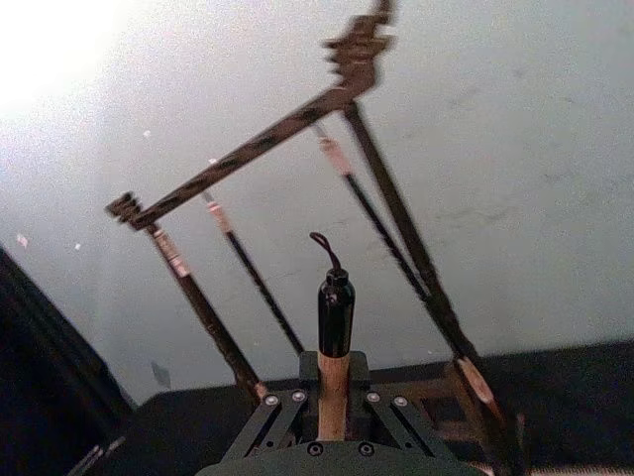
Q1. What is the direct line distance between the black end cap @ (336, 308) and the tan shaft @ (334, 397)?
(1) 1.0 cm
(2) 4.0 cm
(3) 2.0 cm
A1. 2

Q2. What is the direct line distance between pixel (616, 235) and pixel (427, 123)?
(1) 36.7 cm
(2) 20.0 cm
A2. 2

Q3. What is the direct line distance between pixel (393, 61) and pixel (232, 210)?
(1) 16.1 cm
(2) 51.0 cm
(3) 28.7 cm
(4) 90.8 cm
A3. 3

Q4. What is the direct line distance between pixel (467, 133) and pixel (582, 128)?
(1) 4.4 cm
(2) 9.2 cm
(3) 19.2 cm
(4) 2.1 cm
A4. 2

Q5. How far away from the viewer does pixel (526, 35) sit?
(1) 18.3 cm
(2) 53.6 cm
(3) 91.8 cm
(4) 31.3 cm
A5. 4

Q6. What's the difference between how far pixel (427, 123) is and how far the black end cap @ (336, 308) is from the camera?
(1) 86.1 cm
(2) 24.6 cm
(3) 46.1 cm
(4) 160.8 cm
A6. 2

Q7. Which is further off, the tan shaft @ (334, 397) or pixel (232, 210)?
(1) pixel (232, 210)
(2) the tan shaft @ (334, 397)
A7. 1

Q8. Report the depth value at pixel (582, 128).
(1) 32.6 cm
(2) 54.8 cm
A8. 1

